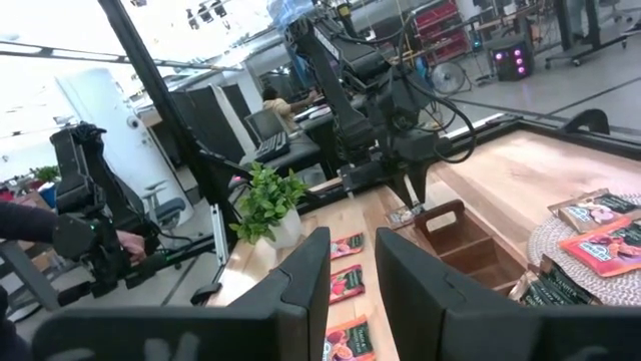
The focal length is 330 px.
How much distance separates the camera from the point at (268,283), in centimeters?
It's 6.8 cm away.
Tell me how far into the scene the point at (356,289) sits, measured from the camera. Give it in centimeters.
45.2 cm.
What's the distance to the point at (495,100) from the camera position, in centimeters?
I'd estimate 390.2 cm.
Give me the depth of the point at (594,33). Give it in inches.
It's 155.9 in away.
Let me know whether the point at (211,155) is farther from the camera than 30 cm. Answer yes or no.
Yes.
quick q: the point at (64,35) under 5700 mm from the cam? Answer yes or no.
Yes.
